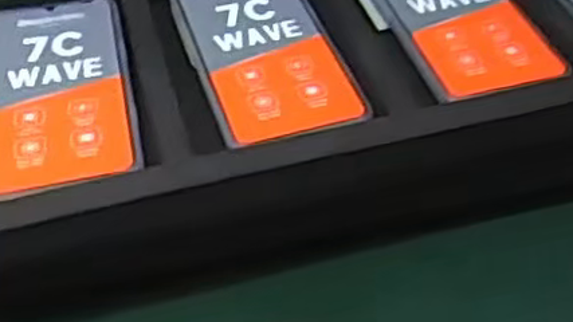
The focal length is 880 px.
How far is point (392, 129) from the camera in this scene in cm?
43.1

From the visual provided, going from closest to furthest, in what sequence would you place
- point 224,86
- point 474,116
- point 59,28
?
point 474,116, point 224,86, point 59,28

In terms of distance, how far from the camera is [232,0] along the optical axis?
53.7cm

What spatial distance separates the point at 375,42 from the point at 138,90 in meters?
0.137

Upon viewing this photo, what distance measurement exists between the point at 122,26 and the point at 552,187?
26.4 cm

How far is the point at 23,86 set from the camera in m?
0.488

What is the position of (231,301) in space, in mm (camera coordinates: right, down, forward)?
(-28, 71, 453)

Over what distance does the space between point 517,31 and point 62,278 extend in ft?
0.938

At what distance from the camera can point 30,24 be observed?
528mm

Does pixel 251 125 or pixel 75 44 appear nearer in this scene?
pixel 251 125

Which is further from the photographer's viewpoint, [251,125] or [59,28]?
[59,28]

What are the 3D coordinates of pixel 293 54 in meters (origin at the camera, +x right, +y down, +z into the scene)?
(0.004, -0.061, 0.498)

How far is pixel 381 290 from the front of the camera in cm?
48.9

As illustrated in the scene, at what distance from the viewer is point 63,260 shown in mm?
464

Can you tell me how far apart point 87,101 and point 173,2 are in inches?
3.88

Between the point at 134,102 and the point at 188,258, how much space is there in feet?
0.301

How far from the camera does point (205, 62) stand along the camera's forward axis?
495 millimetres

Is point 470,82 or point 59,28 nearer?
point 470,82

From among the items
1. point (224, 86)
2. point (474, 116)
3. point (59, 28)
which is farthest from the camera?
point (59, 28)

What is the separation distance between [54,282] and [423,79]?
0.224 meters

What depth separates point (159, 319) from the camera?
1.514 feet

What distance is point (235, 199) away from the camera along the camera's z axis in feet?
1.579

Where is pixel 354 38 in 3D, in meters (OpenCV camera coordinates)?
(0.040, -0.072, 0.508)
